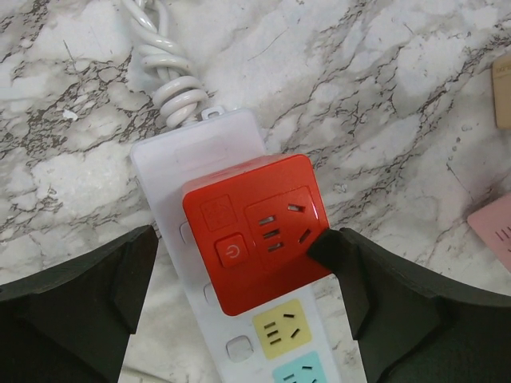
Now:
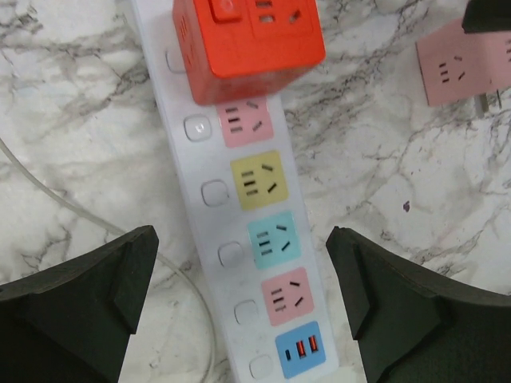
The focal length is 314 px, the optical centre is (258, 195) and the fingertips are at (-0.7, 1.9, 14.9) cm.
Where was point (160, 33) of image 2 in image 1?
[171, 213]
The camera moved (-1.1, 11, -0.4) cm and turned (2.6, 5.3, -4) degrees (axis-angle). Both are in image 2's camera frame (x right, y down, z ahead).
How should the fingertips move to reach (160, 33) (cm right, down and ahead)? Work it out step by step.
Same point in image 1: (171, 213)
Lens distortion: small
Corrected for the turn = (171, 213) rotated by (-2.6, -5.3, 4) degrees = (137, 221)
Disparity in y = 221 - 33 = 188 px
Pixels from centre = 221 - 195 = 26 px
Depth = (focal length · move down - pixels from centre · move ahead) / disparity = (314 · 11 - 26 · (-0.4)) / 188 = (3454 - (-10.4)) / 188 = 3464.4 / 188 = 18.4 cm
Right of the camera = (x - centre x) · depth / focal length = (160 - 258) · 18.4 / 314 = -5.7 cm
Down from the camera = (y - centre y) · depth / focal length = (33 - 195) · 18.4 / 314 = -9.5 cm
From the fingertips = (right, down, depth) - fingertips = (-5.7, -9.5, 18.4) - (-0.7, 1.9, 14.9) = (-5.0, -11.4, 3.5) cm
Between the fingers? no
